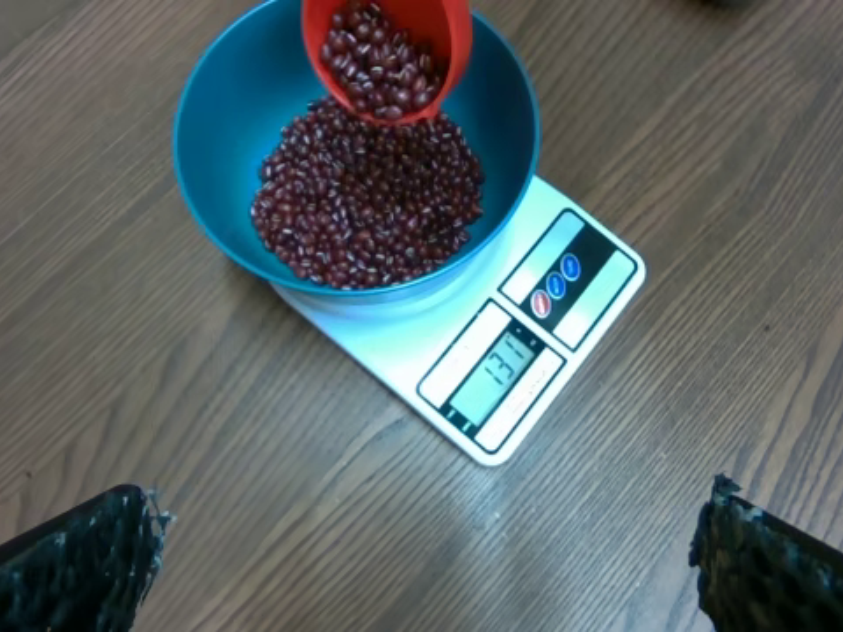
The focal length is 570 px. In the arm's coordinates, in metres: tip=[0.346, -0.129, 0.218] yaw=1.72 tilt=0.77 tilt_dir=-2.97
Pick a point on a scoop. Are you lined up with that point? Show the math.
Scoop: pixel (436, 27)
Going straight down, the gripper lands at: (439, 508)
Error right in the picture ≈ 0.000 m
Error up in the picture ≈ 0.165 m
Picture right, in the arm's axes = (cos(yaw), sin(yaw)) = (cos(1.72), sin(1.72)) = (-0.149, 0.989)
Picture up, in the arm's axes = (-sin(yaw), cos(yaw)) = (-0.989, -0.149)
Move = error right · picture right + error up · picture up = 0.000 · (-0.149, 0.989) + 0.165 · (-0.989, -0.149) = (-0.163, -0.025) m
Target = tip + move = (0.346, -0.129) + (-0.163, -0.025) = (0.183, -0.154) m
Length of the move = √((-0.163)² + (-0.025)²) = 0.165 m
Lined up (within 0.02 m)? 0.165 ≥ 0.02, so no
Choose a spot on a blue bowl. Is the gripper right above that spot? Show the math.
Blue bowl: pixel (252, 86)
Going straight down, the gripper lands at: (439, 508)
Error right in the picture ≈ -0.098 m
Error up in the picture ≈ 0.209 m
Picture right, in the arm's axes = (cos(yaw), sin(yaw)) = (cos(1.72), sin(1.72)) = (-0.149, 0.989)
Picture up, in the arm's axes = (-sin(yaw), cos(yaw)) = (-0.989, -0.149)
Move = error right · picture right + error up · picture up = -0.098 · (-0.149, 0.989) + 0.209 · (-0.989, -0.149) = (-0.192, -0.128) m
Target = tip + move = (0.346, -0.129) + (-0.192, -0.128) = (0.154, -0.257) m
Length of the move = √((-0.192)² + (-0.128)²) = 0.231 m
Lined up (within 0.02 m)? 0.231 ≥ 0.02, so no
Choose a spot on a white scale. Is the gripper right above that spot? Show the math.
White scale: pixel (478, 343)
Going straight down, the gripper lands at: (439, 508)
Error right in the picture ≈ 0.022 m
Error up in the picture ≈ 0.086 m
Picture right, in the arm's axes = (cos(yaw), sin(yaw)) = (cos(1.72), sin(1.72)) = (-0.149, 0.989)
Picture up, in the arm's axes = (-sin(yaw), cos(yaw)) = (-0.989, -0.149)
Move = error right · picture right + error up · picture up = 0.022 · (-0.149, 0.989) + 0.086 · (-0.989, -0.149) = (-0.088, 0.009) m
Target = tip + move = (0.346, -0.129) + (-0.088, 0.009) = (0.258, -0.120) m
Length of the move = √((-0.088)² + 0.009²) = 0.088 m
Lined up (within 0.02 m)? 0.088 ≥ 0.02, so no
